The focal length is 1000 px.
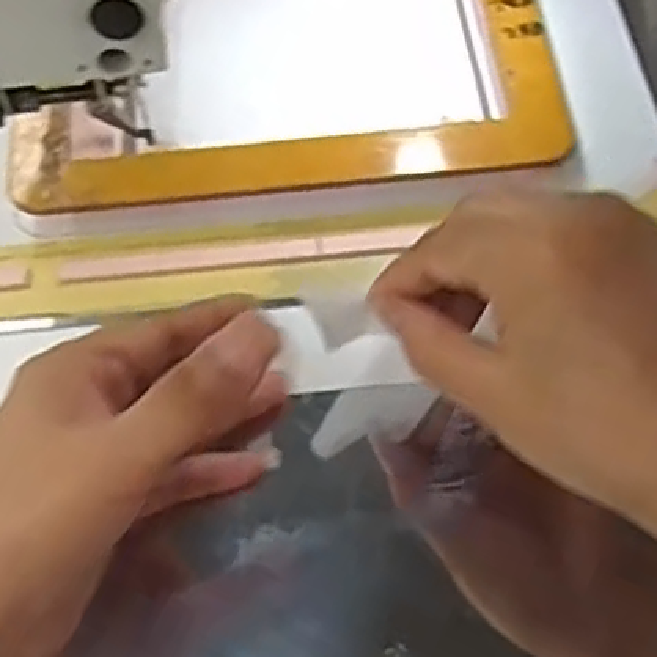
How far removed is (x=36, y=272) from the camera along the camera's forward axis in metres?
0.417

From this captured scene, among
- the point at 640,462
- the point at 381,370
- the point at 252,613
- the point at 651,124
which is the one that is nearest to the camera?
the point at 640,462

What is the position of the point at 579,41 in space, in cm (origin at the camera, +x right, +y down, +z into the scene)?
(11.8, -13.5, 47.5)

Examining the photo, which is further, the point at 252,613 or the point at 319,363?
the point at 319,363

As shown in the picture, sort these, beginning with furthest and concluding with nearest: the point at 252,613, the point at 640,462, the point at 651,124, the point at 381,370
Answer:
the point at 651,124 → the point at 381,370 → the point at 252,613 → the point at 640,462

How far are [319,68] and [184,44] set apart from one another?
67 millimetres

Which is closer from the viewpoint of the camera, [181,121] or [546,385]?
[546,385]

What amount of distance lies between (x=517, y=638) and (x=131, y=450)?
201 mm

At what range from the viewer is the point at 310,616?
0.350 metres

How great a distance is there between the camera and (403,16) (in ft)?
1.652

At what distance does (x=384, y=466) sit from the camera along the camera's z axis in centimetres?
42.8

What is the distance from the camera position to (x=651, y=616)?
1.284ft

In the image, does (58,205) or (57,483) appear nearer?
(57,483)

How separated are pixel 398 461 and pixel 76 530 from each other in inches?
7.00

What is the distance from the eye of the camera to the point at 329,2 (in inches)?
19.86

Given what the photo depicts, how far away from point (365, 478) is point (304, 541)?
0.076 m

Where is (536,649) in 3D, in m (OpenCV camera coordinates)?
(0.082, 0.127, 0.400)

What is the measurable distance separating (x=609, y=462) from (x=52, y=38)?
0.234 metres

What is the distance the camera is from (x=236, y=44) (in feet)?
1.603

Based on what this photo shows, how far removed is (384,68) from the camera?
0.493m

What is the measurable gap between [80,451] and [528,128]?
0.243 meters

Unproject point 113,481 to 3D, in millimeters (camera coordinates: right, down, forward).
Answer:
(-60, 43, 279)

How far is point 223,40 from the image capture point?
1.602 ft
